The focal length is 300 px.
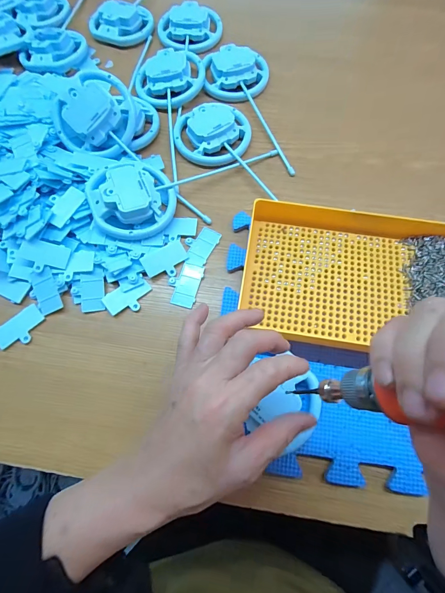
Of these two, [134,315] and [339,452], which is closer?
[339,452]

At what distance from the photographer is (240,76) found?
1.466 feet

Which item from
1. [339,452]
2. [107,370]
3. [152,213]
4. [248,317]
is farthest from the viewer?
[152,213]

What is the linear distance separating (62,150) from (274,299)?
335 millimetres

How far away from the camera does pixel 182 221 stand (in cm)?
37.1

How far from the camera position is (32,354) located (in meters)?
0.32

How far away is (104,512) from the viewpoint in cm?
17.9

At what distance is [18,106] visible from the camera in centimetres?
41.7

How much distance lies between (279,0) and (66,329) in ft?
2.55

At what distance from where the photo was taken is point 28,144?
37.6 centimetres

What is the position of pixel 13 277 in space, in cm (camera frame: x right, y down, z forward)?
(-23.8, -2.2, 34.4)

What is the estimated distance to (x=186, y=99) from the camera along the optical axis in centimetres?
44.4

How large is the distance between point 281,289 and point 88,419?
23.9 centimetres

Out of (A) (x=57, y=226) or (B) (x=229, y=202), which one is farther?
(B) (x=229, y=202)

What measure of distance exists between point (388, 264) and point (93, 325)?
1.094 ft

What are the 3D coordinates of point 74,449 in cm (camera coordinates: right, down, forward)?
(-14.4, 14.9, 29.5)

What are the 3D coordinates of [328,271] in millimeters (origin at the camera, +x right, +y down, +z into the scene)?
(116, -27, 330)

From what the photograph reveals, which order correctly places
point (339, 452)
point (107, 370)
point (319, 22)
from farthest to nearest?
point (319, 22), point (107, 370), point (339, 452)

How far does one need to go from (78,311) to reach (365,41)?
31.29 inches

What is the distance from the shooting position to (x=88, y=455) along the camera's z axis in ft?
0.96

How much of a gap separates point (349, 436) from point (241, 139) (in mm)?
385

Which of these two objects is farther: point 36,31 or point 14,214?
point 36,31

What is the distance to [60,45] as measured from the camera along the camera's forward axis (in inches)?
18.30
